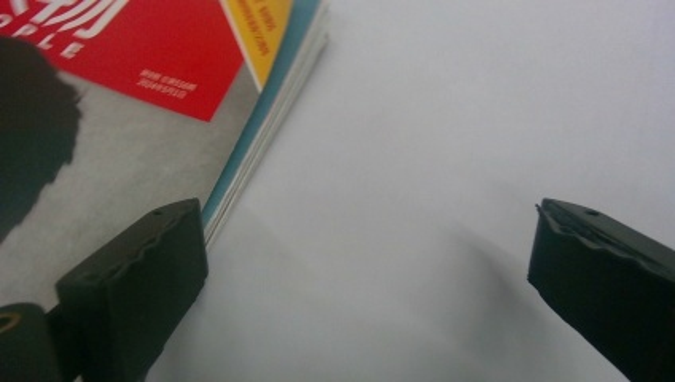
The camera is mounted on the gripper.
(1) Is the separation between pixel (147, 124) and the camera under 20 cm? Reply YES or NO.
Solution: YES.
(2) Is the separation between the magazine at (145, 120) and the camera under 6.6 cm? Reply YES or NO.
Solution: NO.
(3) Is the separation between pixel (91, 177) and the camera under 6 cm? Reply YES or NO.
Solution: NO.
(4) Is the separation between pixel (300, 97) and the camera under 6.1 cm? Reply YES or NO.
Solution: NO.
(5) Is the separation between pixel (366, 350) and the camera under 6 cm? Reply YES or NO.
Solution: NO.
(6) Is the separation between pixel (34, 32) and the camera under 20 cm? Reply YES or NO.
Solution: YES.
